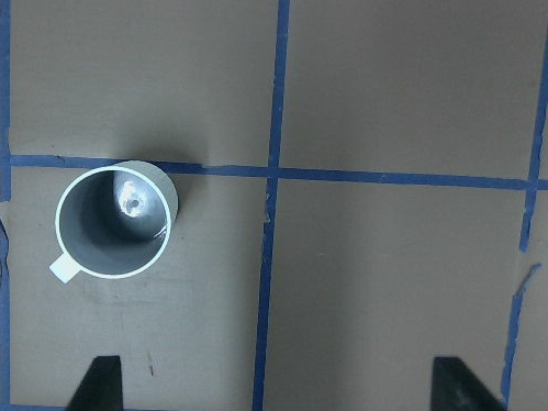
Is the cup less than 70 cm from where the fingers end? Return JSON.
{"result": true}
